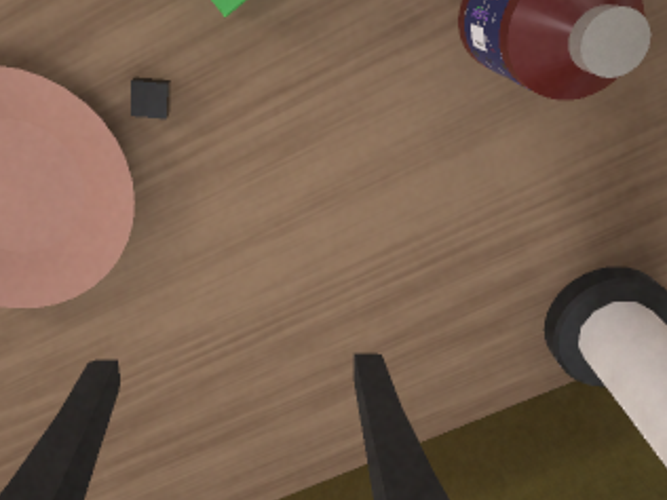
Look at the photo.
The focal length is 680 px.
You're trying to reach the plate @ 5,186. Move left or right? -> left
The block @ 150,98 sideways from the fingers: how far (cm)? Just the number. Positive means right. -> -7.0
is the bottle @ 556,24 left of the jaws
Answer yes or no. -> no
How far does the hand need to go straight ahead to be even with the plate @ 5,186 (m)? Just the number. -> 0.322
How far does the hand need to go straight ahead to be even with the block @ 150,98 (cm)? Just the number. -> 31.4
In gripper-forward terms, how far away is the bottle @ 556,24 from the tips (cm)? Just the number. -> 21.7
